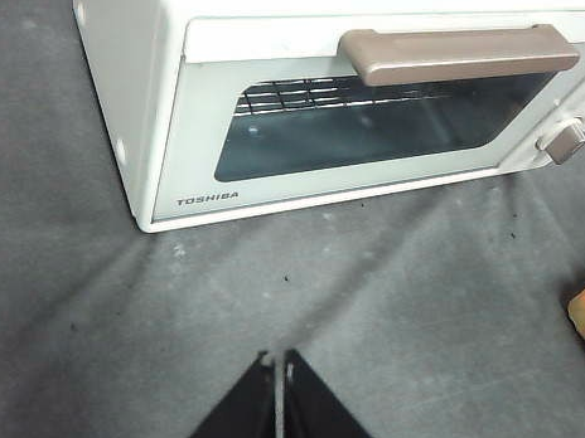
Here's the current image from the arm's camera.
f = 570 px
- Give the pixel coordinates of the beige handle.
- column 459, row 54
